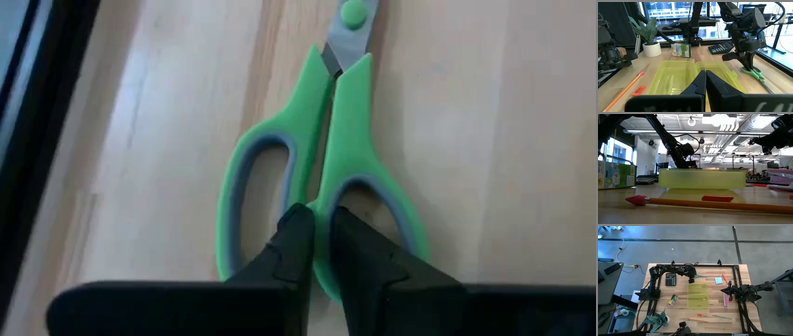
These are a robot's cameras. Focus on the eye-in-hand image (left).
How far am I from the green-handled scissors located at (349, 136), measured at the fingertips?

about 3.4 cm

